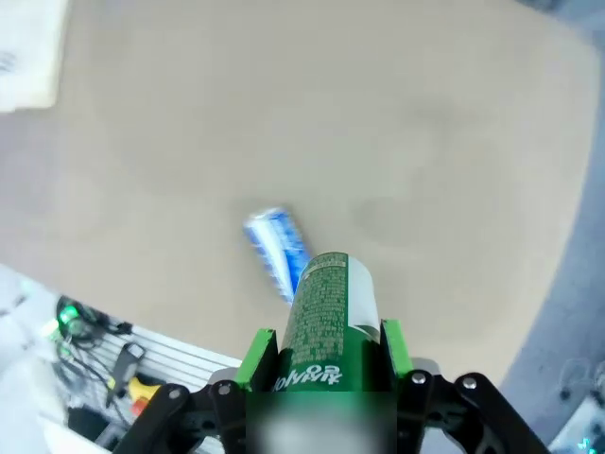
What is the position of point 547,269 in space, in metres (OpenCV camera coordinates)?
(0.337, 0.040, 0.367)

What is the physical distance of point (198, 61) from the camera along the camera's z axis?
377 millimetres

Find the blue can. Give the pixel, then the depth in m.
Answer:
(276, 249), 0.366 m

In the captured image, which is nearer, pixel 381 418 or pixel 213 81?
pixel 381 418

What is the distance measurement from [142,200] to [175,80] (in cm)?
17.5

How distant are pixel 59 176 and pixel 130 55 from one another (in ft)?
0.793

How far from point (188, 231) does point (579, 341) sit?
5.512 ft

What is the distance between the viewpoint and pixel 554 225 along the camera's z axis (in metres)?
0.347

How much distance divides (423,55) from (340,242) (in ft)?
0.789

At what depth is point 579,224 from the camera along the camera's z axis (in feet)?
3.278

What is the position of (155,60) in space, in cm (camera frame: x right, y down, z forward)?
(-18.2, -23.5, 38.4)

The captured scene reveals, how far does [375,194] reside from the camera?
385mm

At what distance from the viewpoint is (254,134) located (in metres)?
0.395

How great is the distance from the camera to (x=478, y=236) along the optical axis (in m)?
0.371

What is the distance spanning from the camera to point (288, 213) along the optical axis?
0.415m

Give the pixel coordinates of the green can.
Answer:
(326,321)

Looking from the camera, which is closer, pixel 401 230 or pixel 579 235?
pixel 401 230

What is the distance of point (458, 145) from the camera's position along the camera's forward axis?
345mm

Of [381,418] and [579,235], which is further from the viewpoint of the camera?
[579,235]
